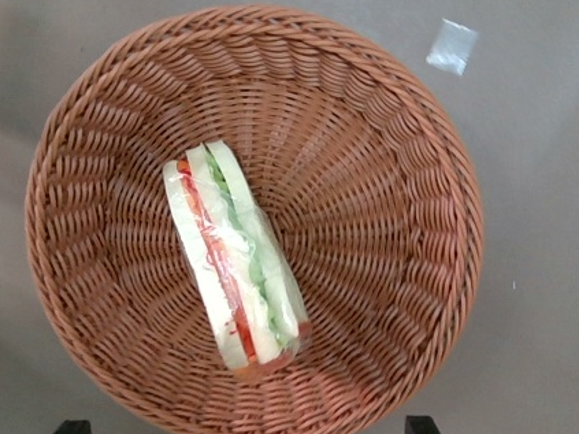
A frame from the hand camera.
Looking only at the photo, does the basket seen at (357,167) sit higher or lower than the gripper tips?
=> Higher
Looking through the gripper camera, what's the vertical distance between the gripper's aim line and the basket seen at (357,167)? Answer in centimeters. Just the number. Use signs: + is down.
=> -6.1
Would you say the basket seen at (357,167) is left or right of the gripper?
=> right
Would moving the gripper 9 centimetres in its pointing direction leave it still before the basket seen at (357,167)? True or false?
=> True
